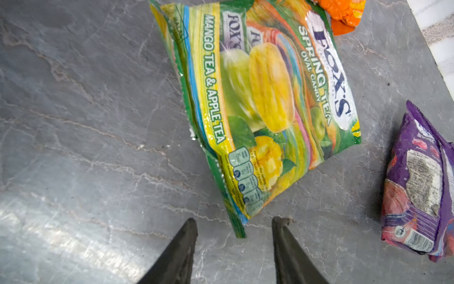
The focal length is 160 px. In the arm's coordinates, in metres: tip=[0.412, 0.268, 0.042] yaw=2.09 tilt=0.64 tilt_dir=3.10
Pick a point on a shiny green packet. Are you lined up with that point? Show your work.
Shiny green packet: at (265, 103)
Going straight down, the gripper lands at: (230, 227)
Offset right in the picture: about 0.017 m
Offset up in the picture: about 0.071 m
Picture right, in the arm's axes = (cos(yaw), sin(yaw)) = (cos(2.09), sin(2.09)) = (-0.496, 0.868)
Picture up, in the arm's axes = (-sin(yaw), cos(yaw)) = (-0.868, -0.496)
Move = offset right * picture right + offset up * picture up = 0.017 * (-0.496, 0.868) + 0.071 * (-0.868, -0.496) = (-0.070, -0.020) m
New position = tip + move = (0.412, 0.268) + (-0.070, -0.020) = (0.342, 0.248) m
Distance to move = sqrt((-0.070)^2 + (-0.020)^2) = 0.073 m
Lined up (within 0.02 m)? 0.073 >= 0.02, so no
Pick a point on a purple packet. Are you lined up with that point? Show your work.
Purple packet: at (418, 191)
Going straight down, the gripper lands at: (230, 227)
Offset right in the picture: about 0.213 m
Offset up in the picture: about 0.002 m
Picture right, in the arm's axes = (cos(yaw), sin(yaw)) = (cos(2.09), sin(2.09)) = (-0.496, 0.868)
Picture up, in the arm's axes = (-sin(yaw), cos(yaw)) = (-0.868, -0.496)
Move = offset right * picture right + offset up * picture up = 0.213 * (-0.496, 0.868) + 0.002 * (-0.868, -0.496) = (-0.107, 0.184) m
New position = tip + move = (0.412, 0.268) + (-0.107, 0.184) = (0.305, 0.452) m
Distance to move = sqrt((-0.107)^2 + 0.184^2) = 0.213 m
Lined up (within 0.02 m)? 0.213 >= 0.02, so no
